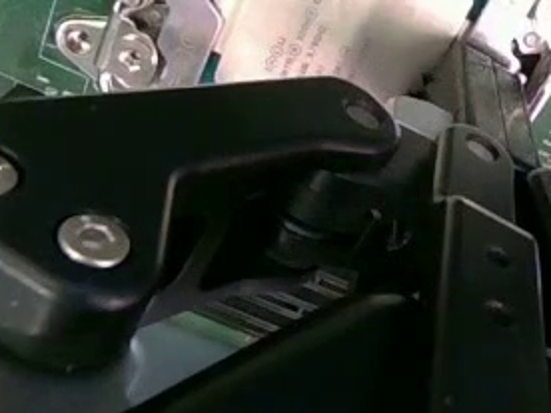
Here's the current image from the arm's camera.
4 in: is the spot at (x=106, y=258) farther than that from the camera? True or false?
false

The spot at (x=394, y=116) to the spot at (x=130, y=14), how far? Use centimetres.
About 6.1 cm.

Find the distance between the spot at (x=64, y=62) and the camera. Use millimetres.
It's roughly 175 mm from the lens.

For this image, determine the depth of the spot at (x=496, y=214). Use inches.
It's about 4.1 in away.

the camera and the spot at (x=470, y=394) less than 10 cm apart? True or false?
true

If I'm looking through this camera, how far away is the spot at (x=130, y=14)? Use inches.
The depth is 6.3 in.

